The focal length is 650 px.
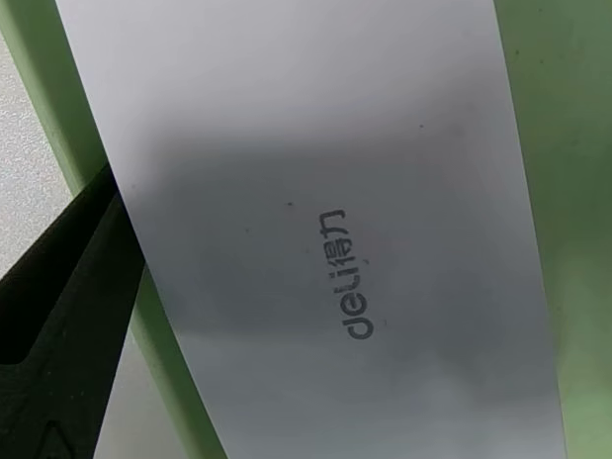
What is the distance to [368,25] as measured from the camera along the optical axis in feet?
0.307

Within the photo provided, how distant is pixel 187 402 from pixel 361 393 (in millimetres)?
44

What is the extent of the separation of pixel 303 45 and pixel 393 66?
14 mm

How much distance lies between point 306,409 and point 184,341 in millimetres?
25

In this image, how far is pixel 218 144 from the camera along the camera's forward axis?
0.100 m

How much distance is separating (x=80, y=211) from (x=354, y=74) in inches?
1.95

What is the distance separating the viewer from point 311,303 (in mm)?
108

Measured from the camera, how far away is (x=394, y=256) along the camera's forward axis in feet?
0.345

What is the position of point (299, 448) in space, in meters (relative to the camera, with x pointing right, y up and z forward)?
(-0.001, -0.040, 0.119)

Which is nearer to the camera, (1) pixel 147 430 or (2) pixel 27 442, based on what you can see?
(2) pixel 27 442

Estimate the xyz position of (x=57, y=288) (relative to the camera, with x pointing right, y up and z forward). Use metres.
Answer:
(-0.037, -0.009, 0.099)

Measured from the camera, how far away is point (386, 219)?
10.3 centimetres

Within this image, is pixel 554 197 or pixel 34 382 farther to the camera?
pixel 554 197

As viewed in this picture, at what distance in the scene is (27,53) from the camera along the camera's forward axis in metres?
0.111

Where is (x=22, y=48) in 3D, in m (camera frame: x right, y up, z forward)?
(-0.048, 0.031, 0.111)

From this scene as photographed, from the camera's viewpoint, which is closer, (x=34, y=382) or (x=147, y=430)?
(x=34, y=382)

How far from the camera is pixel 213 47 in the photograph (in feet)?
0.314

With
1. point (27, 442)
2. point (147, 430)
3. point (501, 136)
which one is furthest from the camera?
point (147, 430)

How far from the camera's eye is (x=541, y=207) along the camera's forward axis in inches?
5.12

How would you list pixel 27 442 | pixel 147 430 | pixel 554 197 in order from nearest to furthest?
pixel 27 442 → pixel 554 197 → pixel 147 430

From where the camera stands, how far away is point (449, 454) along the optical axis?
12.0 cm

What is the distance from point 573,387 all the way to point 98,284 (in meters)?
0.108
